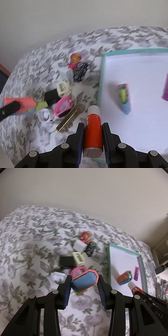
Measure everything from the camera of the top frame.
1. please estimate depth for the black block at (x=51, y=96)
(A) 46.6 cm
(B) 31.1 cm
(B)
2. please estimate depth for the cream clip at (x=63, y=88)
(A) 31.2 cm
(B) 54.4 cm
(A)
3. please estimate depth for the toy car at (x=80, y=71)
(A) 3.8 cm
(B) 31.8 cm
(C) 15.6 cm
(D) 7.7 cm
(B)
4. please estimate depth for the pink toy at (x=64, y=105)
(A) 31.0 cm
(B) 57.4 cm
(A)
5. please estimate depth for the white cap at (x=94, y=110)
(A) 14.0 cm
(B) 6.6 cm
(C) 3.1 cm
(A)
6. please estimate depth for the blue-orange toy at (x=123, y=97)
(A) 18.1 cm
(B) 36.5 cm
(A)
